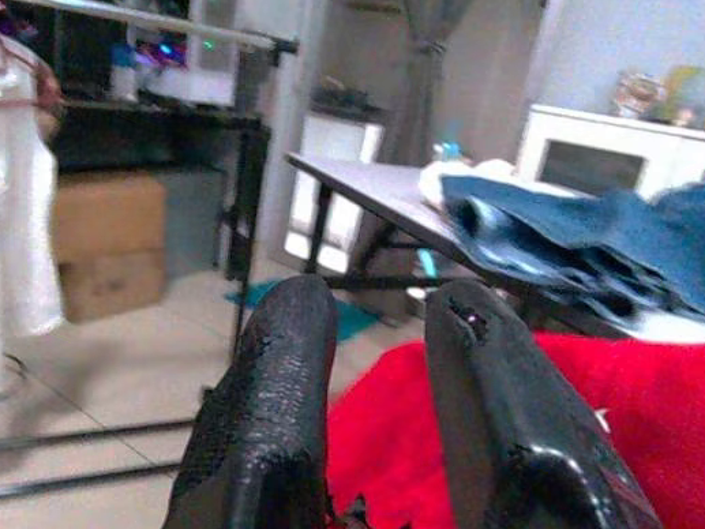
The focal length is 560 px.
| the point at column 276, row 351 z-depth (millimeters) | 70 |
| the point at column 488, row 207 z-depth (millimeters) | 549 |
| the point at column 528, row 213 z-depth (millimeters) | 547 |
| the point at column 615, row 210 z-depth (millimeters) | 543 |
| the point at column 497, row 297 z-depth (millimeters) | 89 |
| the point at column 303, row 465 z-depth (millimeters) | 60 |
